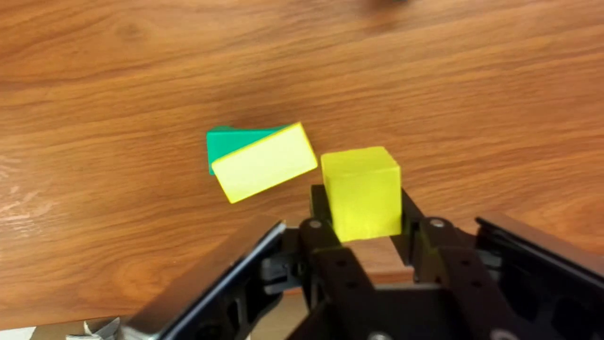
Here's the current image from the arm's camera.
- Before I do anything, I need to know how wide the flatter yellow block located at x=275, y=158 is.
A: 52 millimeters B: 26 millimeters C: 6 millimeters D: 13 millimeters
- B: 26 millimeters
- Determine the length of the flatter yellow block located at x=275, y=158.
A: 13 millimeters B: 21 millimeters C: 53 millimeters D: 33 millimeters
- C: 53 millimeters
